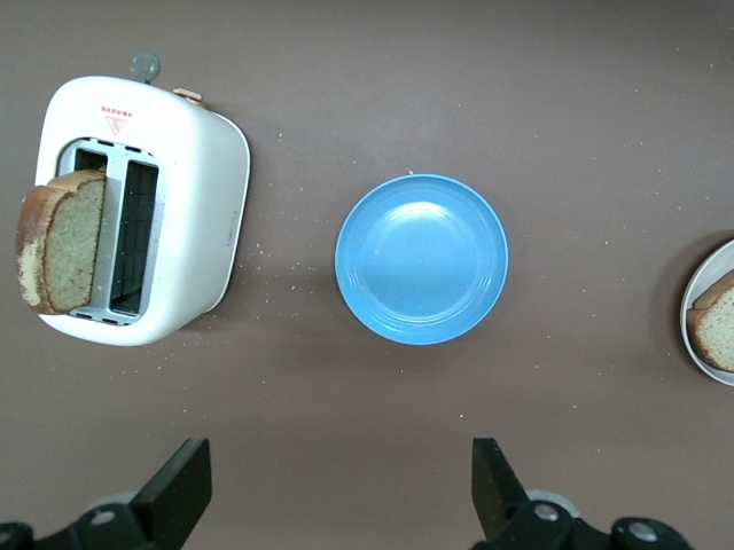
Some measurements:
The blue plate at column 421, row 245 lies roughly 38 centimetres from the fingertips.
In the plane at right angles to the fingers, the tool must move to align with the toaster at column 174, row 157 by 15 centimetres to the left and 14 centimetres up.
The estimated depth of the toaster from the camera is 35 centimetres.
